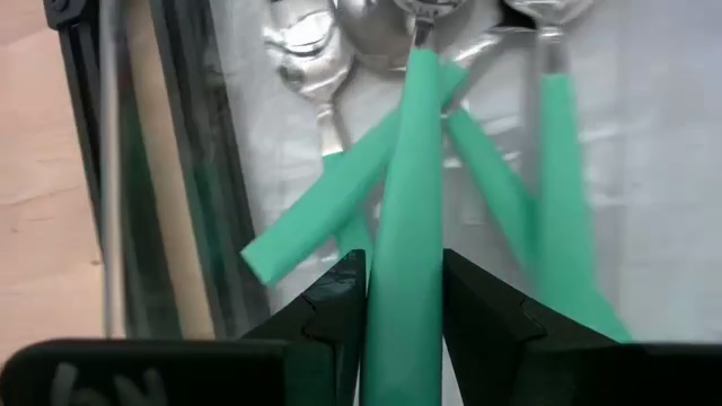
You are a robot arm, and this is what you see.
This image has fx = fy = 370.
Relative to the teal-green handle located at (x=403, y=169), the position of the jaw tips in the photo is lower.
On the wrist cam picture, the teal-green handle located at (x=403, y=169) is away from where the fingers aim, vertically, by 2.9 cm up.
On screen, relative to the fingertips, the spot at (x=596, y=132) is higher.
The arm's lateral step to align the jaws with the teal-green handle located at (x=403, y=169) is 0.1 cm right.
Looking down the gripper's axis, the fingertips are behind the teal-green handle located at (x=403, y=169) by 0.6 cm.
